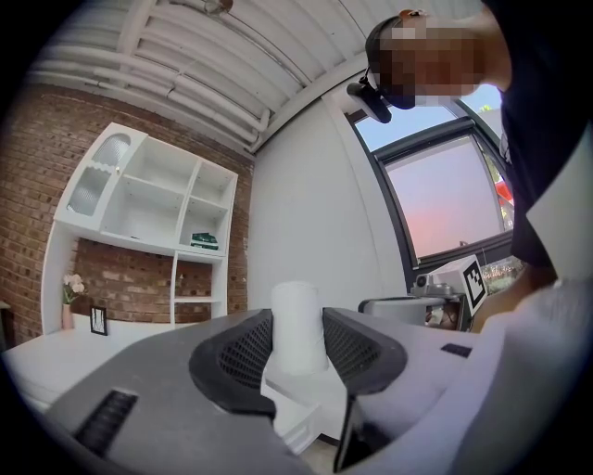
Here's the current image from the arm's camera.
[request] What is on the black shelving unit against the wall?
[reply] The shelving unit is white, not black; it holds a small dark green item.
[request] Please identify which of the point at (298, 325) and the spot at pixel (181, 311) is nearest the camera.
[reply] The point at (298, 325).
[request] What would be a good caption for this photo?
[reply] A gripper closes around a white cylindrical object in a room with a brick wall and white shelving.
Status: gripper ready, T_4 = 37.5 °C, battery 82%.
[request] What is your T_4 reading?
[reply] 37.5 °C
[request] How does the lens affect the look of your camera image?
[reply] The wide fisheye lens curves straight lines and leaves the corners dark.
[request] how far away is the spot at pixel (201, 292) from the camera in this shot
Roughly is fine. Spell it out.
[reply] Eighty-nine centimetres.
